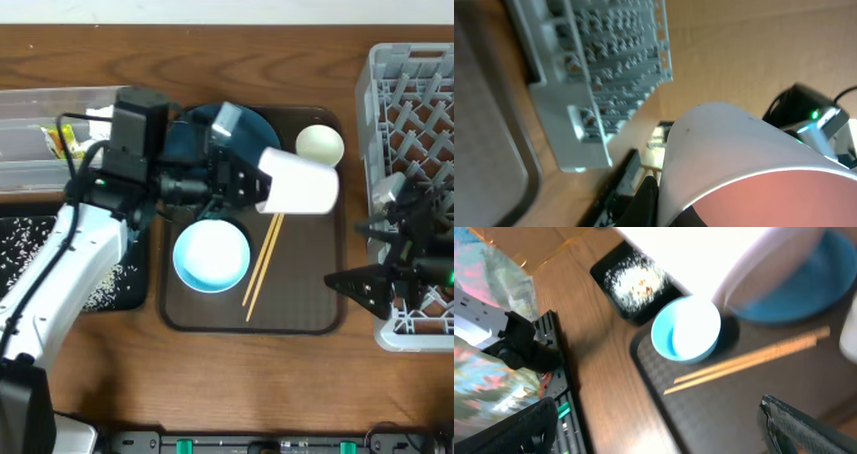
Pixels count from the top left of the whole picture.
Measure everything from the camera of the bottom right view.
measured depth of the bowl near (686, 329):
39 cm
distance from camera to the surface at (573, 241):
82 cm
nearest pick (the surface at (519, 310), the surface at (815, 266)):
The surface at (815, 266)
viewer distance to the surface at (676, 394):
34 cm
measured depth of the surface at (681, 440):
30 cm
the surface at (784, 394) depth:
28 cm
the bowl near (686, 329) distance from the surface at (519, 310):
88 cm
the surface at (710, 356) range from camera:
35 cm
